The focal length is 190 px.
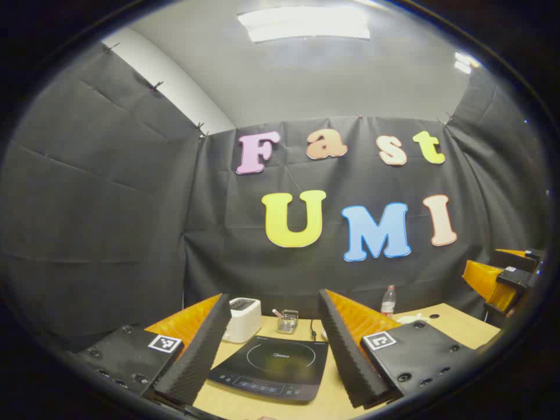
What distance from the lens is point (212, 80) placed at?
1749 millimetres

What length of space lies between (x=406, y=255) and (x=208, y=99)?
2.838m

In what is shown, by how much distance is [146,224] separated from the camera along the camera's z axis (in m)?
0.794

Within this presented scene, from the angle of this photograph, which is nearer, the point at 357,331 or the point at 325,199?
the point at 357,331

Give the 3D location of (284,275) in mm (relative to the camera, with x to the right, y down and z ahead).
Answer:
(26, 388, 926)

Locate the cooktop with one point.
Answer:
(273, 367)

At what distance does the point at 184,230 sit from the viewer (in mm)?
1065

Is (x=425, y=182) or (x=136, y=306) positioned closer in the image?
(x=136, y=306)

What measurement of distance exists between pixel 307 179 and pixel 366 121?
2.385 ft

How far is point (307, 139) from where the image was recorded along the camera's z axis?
45.00 inches

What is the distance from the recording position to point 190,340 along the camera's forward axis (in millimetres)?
67

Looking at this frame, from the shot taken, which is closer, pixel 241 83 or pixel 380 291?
pixel 380 291

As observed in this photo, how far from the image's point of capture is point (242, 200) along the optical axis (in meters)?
1.090

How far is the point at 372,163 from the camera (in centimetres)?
99.9

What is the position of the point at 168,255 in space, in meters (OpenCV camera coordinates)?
(-0.633, 0.292, 0.896)

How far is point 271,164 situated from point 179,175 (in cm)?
61.6

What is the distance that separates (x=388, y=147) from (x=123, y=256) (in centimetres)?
165.1

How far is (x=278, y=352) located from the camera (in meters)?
0.441
